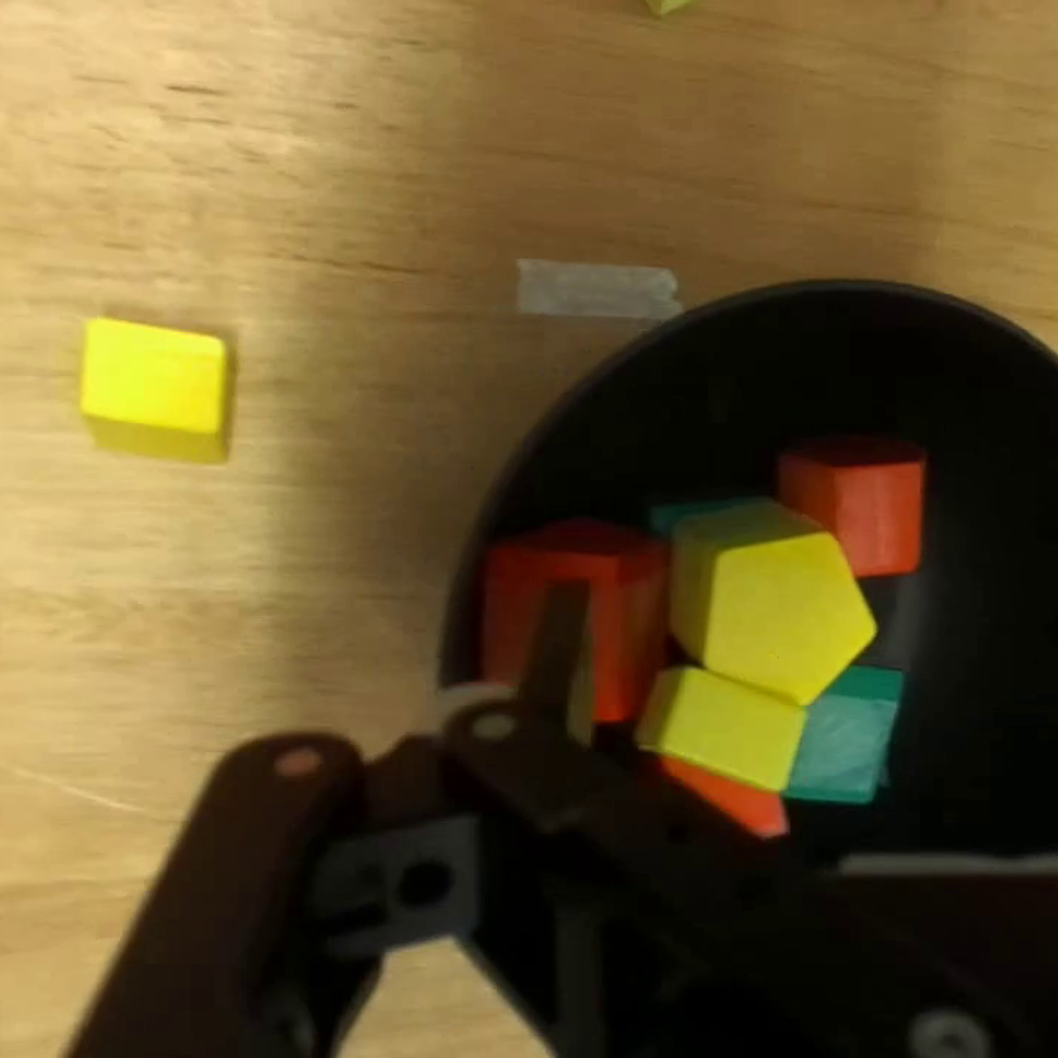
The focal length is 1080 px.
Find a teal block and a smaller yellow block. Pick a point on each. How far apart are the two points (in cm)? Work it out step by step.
Teal block: pixel (842, 744), depth ≈ 24.6 cm
Smaller yellow block: pixel (725, 728), depth ≈ 22.1 cm
Gap across the image ≈ 2.9 cm
Depth gap = 24.6 − 22.1 = 2.5 cm
Total distance = √(gap across the image² + depth gap²) = √(2.9² + 2.5²) = 3.8 cm
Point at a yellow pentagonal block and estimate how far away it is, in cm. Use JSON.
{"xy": [782, 610], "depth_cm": 22.4}
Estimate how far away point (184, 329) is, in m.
0.25
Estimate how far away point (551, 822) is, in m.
0.09
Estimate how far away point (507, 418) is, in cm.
27.1
